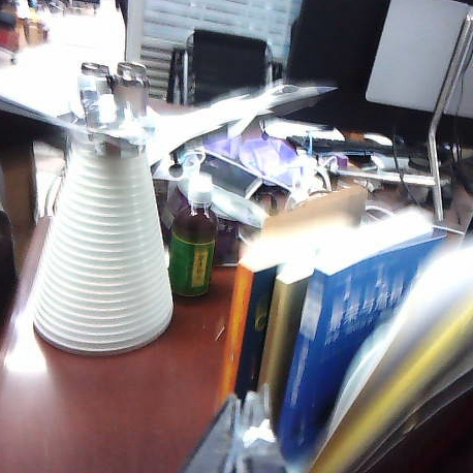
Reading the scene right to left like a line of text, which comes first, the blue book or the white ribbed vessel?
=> the blue book
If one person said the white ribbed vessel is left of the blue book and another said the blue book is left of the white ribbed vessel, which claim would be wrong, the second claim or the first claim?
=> the second claim
